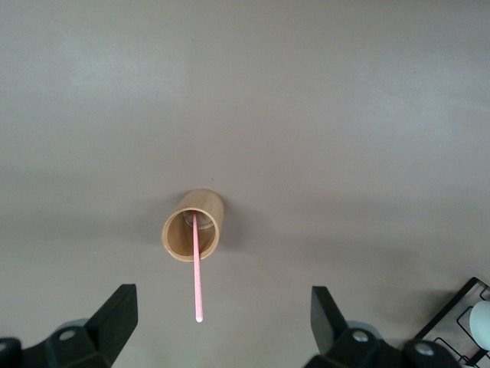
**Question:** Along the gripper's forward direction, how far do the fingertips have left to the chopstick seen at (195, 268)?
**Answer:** 23.3cm

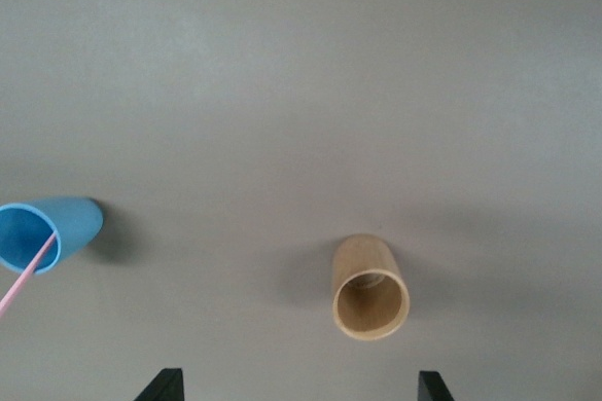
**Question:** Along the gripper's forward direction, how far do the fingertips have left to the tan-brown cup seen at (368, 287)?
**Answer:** 36.7cm

